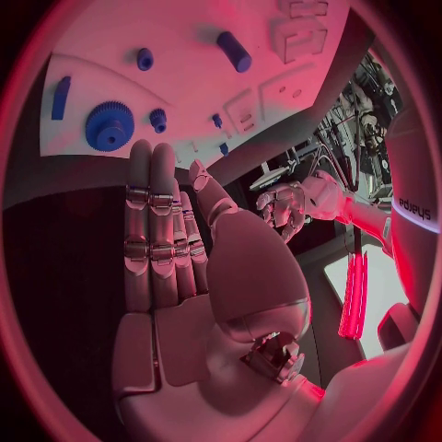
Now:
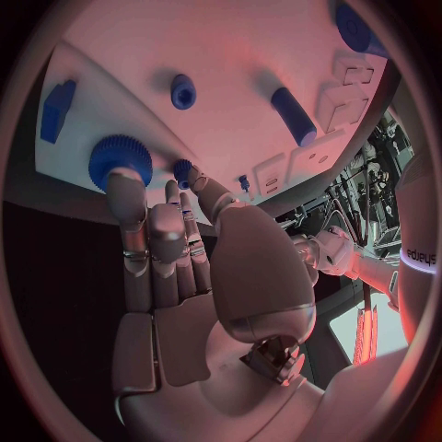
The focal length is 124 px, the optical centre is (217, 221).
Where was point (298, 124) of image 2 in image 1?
[235, 55]
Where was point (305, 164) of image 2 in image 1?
[277, 99]
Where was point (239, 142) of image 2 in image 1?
[202, 84]
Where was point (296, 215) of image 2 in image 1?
[289, 162]
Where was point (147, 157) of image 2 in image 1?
[129, 112]
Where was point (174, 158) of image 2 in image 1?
[150, 109]
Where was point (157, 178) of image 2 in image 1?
[139, 130]
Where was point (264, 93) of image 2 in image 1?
[210, 41]
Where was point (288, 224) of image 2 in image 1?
[282, 171]
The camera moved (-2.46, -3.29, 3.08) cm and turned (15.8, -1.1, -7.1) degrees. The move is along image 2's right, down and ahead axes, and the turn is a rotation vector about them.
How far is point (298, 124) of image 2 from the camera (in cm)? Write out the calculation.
Same point in image 1: (235, 55)
Lens distortion: too large to triangulate
Depth ≈ 6.1 cm
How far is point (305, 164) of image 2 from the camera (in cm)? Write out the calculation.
Same point in image 1: (277, 99)
Lens distortion: too large to triangulate
Depth ≈ 19.0 cm
